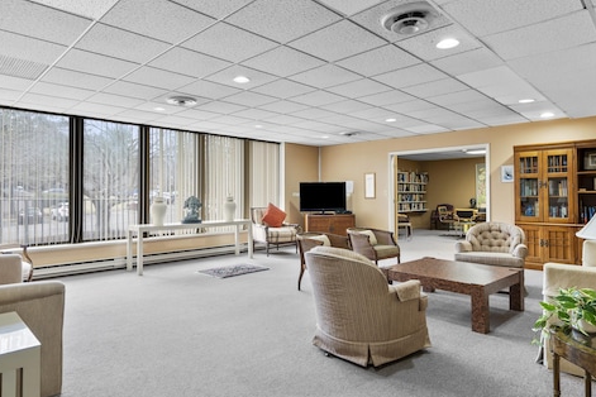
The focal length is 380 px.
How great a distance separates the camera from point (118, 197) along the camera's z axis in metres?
6.58

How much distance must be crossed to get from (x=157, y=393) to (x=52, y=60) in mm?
3131

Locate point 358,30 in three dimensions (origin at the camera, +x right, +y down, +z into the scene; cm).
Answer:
(47, -132, 300)

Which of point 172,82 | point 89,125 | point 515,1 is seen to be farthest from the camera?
point 89,125

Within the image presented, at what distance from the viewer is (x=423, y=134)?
8.11 meters

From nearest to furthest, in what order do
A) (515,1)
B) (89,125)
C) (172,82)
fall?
(515,1) → (172,82) → (89,125)

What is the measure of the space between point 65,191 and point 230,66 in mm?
4010

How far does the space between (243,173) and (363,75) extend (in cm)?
493

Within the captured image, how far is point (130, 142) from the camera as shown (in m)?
6.72

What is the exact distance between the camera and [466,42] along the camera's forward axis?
10.7ft

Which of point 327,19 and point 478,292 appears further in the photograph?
point 478,292

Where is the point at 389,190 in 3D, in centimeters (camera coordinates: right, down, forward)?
(204, -19, 877)

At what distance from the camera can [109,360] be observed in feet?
9.39

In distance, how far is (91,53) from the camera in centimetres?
333

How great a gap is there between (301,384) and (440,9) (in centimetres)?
268

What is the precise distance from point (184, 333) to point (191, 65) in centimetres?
256

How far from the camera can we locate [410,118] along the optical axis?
642 cm

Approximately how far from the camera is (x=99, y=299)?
4566 mm

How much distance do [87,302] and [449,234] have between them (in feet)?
35.4

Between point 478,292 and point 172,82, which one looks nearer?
point 478,292

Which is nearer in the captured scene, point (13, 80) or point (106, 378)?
point (106, 378)

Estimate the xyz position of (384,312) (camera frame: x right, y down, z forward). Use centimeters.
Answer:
(61, 81, 278)

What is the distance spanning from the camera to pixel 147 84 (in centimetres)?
430
